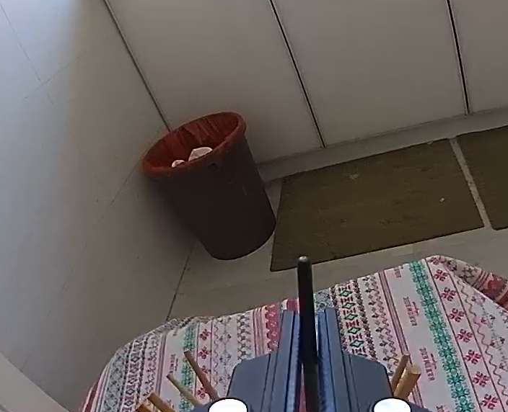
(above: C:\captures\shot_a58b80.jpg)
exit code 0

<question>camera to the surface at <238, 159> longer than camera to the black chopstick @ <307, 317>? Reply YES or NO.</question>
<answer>YES.</answer>
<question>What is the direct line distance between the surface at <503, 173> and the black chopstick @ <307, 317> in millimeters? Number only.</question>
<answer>1047</answer>
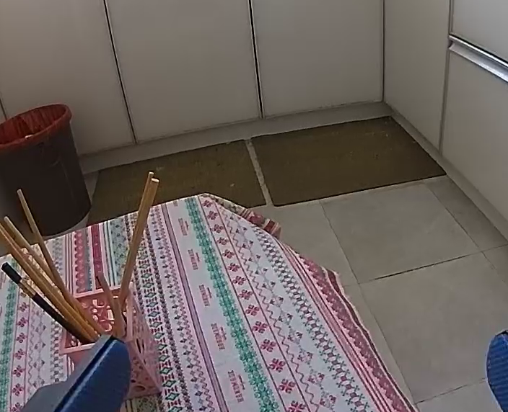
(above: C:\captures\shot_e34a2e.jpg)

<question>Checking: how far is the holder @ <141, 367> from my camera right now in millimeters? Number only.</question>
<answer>411</answer>
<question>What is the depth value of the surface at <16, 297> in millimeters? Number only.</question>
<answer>591</answer>
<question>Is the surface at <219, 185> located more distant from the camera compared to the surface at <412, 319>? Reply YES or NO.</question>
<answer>YES.</answer>
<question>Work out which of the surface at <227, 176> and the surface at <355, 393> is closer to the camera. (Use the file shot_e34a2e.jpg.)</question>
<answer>surface at <355, 393></answer>
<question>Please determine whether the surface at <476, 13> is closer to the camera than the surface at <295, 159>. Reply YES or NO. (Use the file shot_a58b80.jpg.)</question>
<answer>YES.</answer>
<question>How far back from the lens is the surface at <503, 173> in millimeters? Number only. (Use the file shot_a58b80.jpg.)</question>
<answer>969</answer>
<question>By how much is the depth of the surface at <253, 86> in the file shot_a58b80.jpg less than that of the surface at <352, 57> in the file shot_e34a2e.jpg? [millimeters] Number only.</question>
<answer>187</answer>
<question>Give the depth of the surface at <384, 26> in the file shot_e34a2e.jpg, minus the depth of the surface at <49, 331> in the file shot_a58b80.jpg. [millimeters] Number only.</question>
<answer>568</answer>
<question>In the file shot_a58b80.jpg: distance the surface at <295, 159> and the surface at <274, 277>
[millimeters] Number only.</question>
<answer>393</answer>
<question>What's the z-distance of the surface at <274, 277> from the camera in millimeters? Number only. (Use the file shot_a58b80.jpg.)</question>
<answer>1017</answer>
